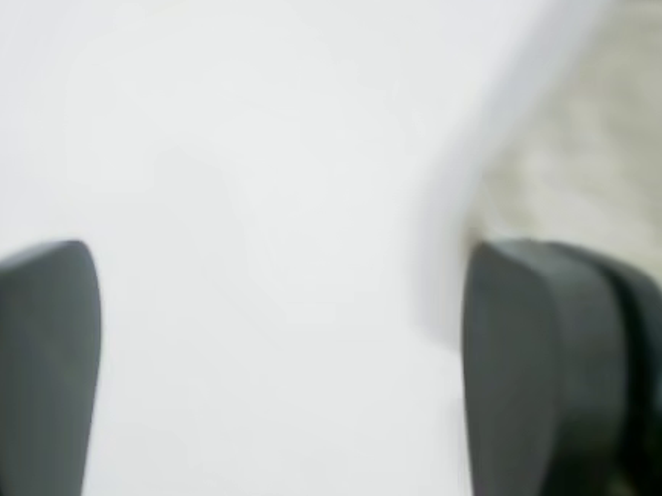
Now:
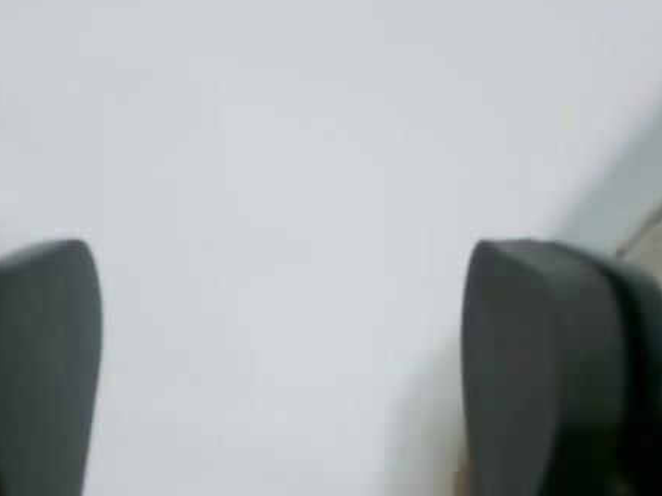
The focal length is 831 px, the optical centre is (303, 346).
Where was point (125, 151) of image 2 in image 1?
[184, 37]
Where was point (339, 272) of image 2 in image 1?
[364, 106]
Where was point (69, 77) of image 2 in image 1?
out of view
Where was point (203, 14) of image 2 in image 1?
out of view
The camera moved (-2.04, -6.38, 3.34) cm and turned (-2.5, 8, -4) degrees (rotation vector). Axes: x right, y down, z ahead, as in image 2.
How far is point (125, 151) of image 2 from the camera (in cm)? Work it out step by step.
In image 1: (184, 37)
Lens distortion: small
With the camera's turn undone = (184, 37) rotated by (2.5, -8, 4) degrees = (84, -27)
Shift in y = -27 - 151 = -178 px
Pixels from centre = -27 - 346 = -373 px
Depth = (focal length * move down - pixels from centre * move ahead) / shift = (831 * (-6.38) - (-373) * 3.34) / (-178) = (-5301.78 - (-1245.82)) / (-178) = -4055.96 / (-178) = 22.8 cm
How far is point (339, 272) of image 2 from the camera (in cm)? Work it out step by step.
In image 1: (364, 106)
Lens distortion: small
With the camera's turn undone = (364, 106) rotated by (2.5, -8, 4) degrees = (266, 68)
Shift in y = 68 - 272 = -204 px
Pixels from centre = 68 - 346 = -278 px
Depth = (focal length * move down - pixels from centre * move ahead) / shift = (831 * (-6.38) - (-278) * 3.34) / (-204) = (-5301.78 - (-928.52)) / (-204) = -4373.26 / (-204) = 21.4 cm
